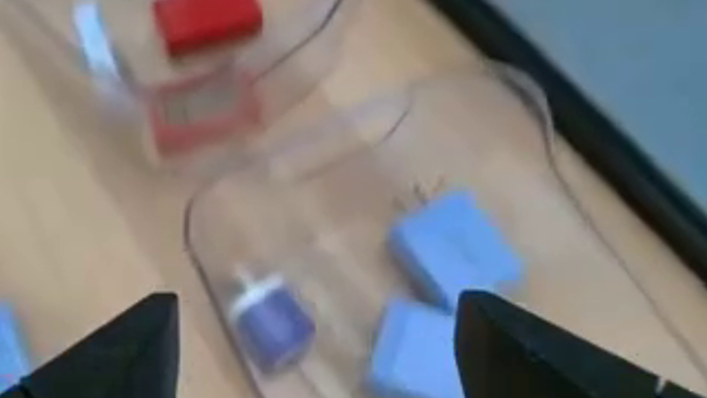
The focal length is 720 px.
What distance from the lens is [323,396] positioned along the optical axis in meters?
0.37

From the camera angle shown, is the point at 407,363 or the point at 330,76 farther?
the point at 330,76

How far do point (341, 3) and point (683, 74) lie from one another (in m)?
1.35

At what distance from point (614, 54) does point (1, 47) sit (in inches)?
56.55

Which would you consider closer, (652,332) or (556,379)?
(556,379)

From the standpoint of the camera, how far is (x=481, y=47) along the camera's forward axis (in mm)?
471

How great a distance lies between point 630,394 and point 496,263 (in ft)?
1.01

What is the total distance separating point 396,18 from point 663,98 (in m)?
1.27

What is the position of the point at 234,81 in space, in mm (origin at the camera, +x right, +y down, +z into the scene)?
(-71, -70, 422)

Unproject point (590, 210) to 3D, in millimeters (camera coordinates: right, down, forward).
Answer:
(134, 6, 435)

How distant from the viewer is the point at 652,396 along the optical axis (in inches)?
2.94

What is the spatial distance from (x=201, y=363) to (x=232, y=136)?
0.440ft

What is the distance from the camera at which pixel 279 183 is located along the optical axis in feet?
1.36

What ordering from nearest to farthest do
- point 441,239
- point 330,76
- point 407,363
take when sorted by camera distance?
1. point 407,363
2. point 441,239
3. point 330,76

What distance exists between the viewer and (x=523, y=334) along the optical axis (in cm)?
9.1

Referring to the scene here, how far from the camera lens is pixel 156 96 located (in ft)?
1.34

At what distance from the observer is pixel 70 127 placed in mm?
408

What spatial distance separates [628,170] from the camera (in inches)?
17.10

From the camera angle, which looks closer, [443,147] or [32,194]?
[32,194]

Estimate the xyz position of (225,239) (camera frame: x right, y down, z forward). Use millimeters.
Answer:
(-71, 22, 395)

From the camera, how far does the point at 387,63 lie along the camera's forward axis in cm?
46.0

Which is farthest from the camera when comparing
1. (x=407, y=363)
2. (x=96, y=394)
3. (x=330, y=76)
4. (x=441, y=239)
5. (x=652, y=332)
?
(x=330, y=76)
